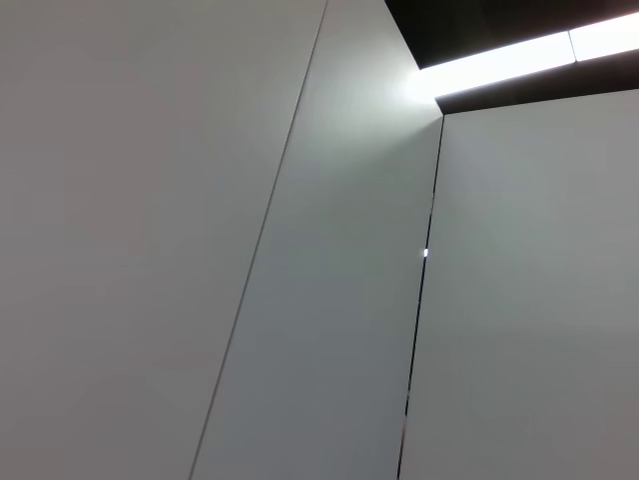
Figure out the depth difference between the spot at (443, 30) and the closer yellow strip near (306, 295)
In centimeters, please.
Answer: Not in frame.
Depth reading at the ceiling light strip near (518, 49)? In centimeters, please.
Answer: 218 centimeters.
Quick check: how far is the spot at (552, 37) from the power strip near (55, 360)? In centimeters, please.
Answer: No power strip visible.
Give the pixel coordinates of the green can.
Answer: Green can not visible.
